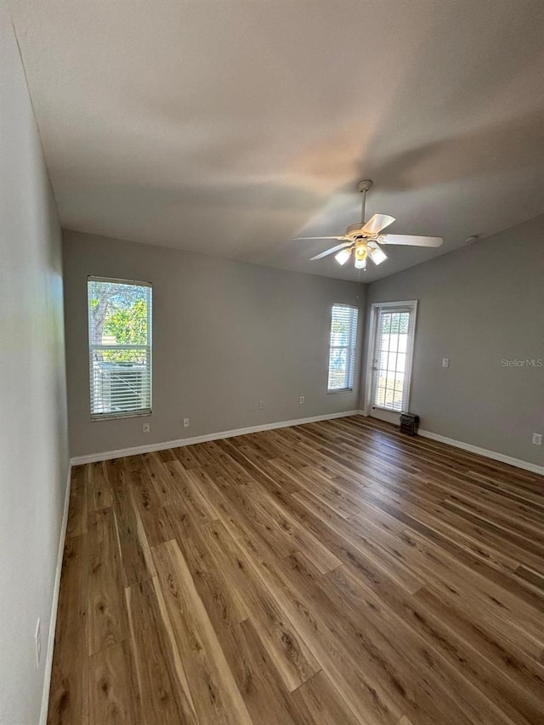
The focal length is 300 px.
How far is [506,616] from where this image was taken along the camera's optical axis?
1.65m

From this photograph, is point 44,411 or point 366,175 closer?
point 44,411

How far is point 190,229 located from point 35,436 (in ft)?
8.31

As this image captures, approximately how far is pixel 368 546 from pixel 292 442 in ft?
6.88

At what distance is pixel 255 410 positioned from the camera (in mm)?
4559

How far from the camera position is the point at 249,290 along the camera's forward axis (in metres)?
4.29

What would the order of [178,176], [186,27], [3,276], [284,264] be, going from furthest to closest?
1. [284,264]
2. [178,176]
3. [186,27]
4. [3,276]

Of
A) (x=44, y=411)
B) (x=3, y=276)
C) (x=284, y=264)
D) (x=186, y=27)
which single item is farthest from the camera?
(x=284, y=264)

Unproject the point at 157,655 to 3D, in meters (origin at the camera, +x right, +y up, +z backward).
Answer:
(-0.53, -1.36, -1.38)

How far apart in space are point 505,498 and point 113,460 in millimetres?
4135

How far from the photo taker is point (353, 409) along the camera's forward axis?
5781 mm

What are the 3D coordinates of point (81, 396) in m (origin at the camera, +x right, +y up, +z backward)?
(-2.09, -0.37, -3.25)

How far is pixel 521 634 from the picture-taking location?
156 centimetres

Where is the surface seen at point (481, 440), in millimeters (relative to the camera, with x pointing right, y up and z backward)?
(2815, -1050, -3988)

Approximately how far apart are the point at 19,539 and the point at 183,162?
7.32ft

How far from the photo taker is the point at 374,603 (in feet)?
5.57

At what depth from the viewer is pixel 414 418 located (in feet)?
15.3

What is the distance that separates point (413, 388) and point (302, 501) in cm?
303

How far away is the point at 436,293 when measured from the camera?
14.7ft

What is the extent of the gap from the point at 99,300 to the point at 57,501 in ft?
6.96

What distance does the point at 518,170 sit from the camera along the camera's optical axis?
2.53 m

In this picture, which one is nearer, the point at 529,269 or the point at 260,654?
the point at 260,654

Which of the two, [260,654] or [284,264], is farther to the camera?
[284,264]
